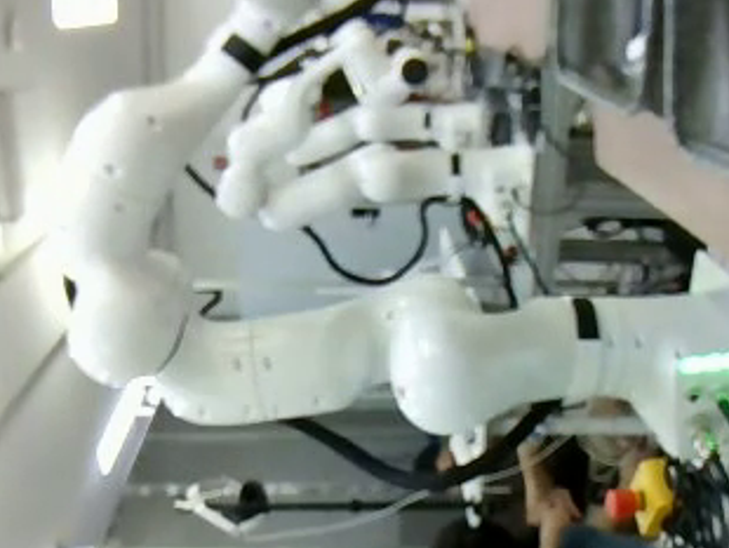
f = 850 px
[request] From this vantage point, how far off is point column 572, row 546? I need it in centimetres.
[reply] 269.5 centimetres
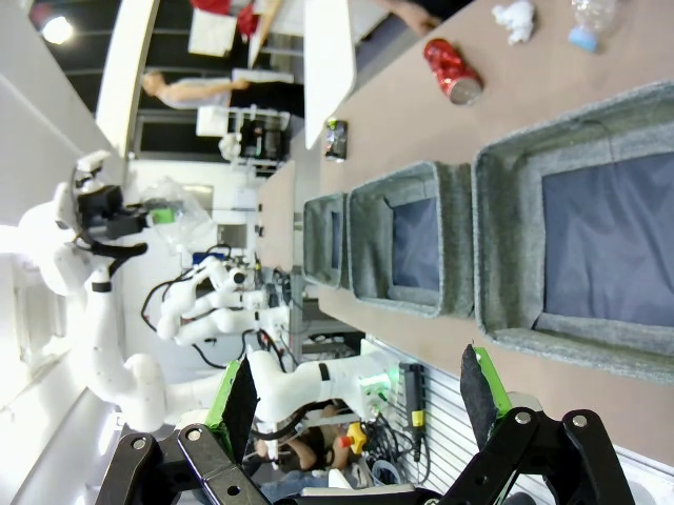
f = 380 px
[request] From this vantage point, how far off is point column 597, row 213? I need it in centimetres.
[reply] 33.4 centimetres
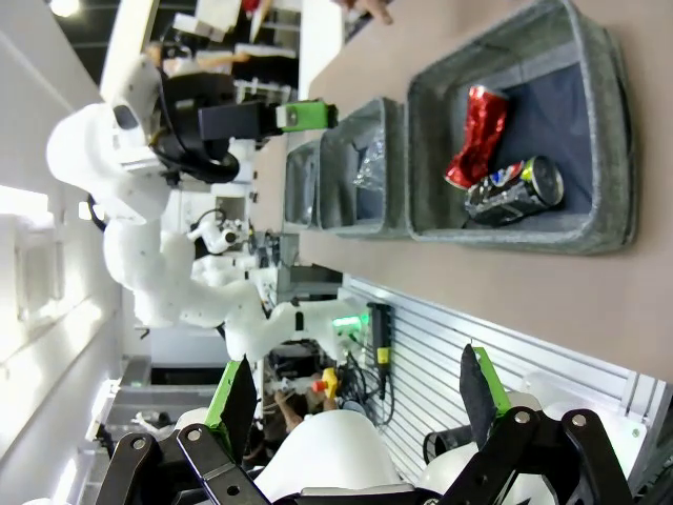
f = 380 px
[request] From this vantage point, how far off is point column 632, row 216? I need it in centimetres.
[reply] 25.9 centimetres
